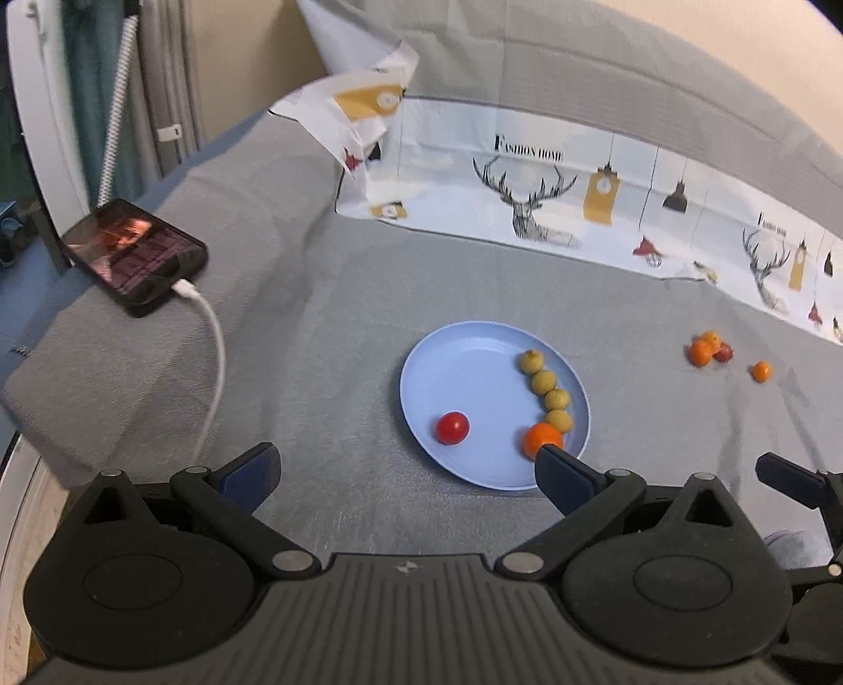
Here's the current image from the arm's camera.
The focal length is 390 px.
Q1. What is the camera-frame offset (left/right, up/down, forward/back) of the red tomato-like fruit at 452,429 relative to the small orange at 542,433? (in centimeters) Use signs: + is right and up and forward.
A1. [-8.4, 0.7, -0.1]

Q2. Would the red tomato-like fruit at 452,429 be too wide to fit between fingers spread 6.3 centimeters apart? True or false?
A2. false

